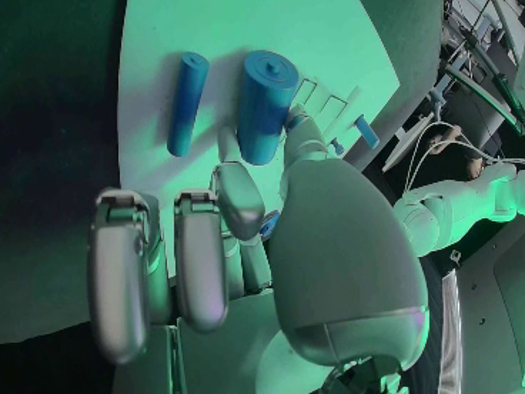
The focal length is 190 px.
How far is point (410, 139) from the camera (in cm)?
129.6
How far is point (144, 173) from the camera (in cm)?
11.7
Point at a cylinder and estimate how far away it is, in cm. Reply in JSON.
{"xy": [193, 67], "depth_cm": 8.0}
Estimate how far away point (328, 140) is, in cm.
25.4
